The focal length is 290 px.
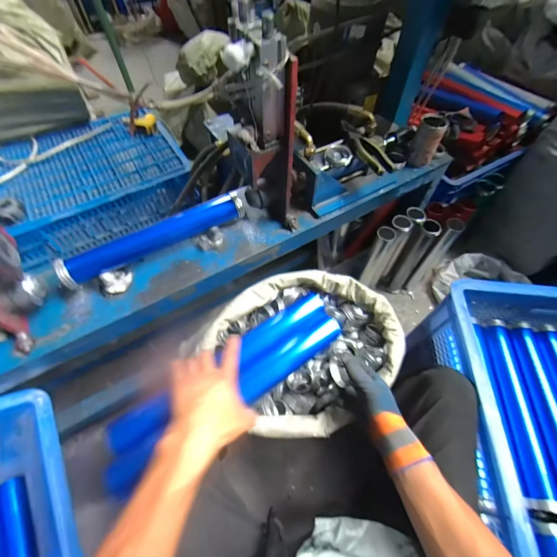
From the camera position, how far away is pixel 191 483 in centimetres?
30.1

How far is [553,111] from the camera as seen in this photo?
931mm

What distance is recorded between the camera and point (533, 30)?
994 millimetres

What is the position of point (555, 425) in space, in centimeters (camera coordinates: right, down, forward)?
(53.7, 28.4, 55.5)

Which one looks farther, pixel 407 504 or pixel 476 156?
pixel 476 156

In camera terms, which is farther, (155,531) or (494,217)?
(494,217)

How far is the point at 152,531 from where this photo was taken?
0.265m

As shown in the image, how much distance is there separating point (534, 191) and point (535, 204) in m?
0.043

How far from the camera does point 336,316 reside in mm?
651

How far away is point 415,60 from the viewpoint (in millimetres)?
646

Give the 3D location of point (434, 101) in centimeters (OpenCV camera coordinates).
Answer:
(54.0, -61.1, 99.0)

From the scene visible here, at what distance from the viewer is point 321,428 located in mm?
509

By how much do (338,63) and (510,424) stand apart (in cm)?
89.5

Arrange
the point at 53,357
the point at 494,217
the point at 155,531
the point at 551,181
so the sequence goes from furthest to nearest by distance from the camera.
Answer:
1. the point at 494,217
2. the point at 551,181
3. the point at 53,357
4. the point at 155,531

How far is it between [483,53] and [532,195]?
0.696 meters

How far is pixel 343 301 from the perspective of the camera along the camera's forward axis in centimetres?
69.1

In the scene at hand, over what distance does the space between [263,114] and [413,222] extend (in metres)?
0.600

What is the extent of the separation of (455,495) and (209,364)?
364 millimetres

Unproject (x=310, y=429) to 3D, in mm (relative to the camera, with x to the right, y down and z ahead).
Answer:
(57, 268, 508)

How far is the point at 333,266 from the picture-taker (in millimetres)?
1062

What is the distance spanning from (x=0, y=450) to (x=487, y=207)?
154.4 cm

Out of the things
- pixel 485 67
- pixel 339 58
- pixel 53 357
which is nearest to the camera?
pixel 53 357

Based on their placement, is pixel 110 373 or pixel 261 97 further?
pixel 110 373
